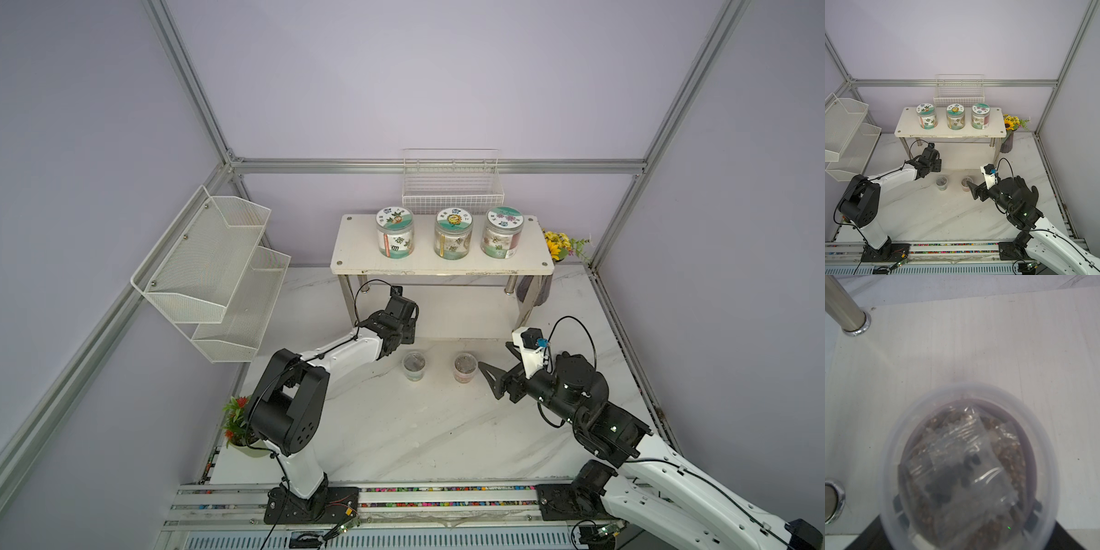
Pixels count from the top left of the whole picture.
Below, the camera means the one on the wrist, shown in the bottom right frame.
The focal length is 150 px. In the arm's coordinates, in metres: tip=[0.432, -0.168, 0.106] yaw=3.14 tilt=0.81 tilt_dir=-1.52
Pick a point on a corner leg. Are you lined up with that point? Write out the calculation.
Corner leg: pixel (845, 311)
Going straight down, the gripper lands at: (967, 493)
Offset right in the picture ≈ -0.109 m
Offset up in the picture ≈ 0.143 m
Picture right, in the arm's axes = (cos(yaw), sin(yaw)) = (cos(3.14), sin(3.14)) = (-1.000, 0.002)
Picture up, in the arm's axes = (-sin(yaw), cos(yaw)) = (-0.002, -1.000)
Move = offset right × picture right + offset up × picture up = -0.109 × (-1.000, 0.002) + 0.143 × (-0.002, -1.000) = (0.109, -0.143) m
New position = tip + move = (0.432, -0.168) + (0.109, -0.143) = (0.541, -0.311) m
Distance to move = √(0.109² + (-0.143)²) = 0.180 m
Lined up (within 0.02 m)? 0.180 ≥ 0.02, so no
